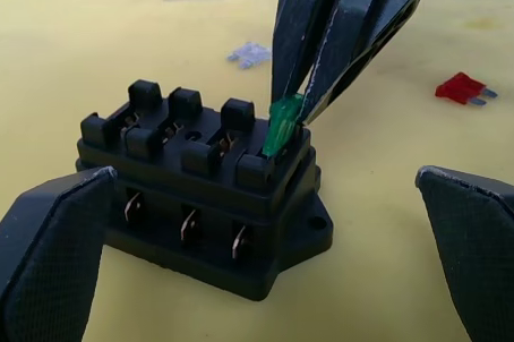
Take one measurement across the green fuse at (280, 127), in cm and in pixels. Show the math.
Physical size ~ 1.6 cm
Edges: (273, 156), (288, 96)
Apparent size = sqrt((288 - 273)**2 + (156 - 96)**2) = 62 px
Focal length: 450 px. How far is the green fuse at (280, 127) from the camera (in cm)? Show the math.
Depth = focal length * physical size / apparent size = 450 * 1.6 / 62 = 11.6 cm
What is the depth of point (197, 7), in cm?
30.5
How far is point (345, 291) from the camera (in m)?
0.115
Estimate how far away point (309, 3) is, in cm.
11.2
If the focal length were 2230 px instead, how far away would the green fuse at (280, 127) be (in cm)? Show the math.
Depth = focal length * physical size / apparent size = 2230 * 1.6 / 62 = 57.5 cm
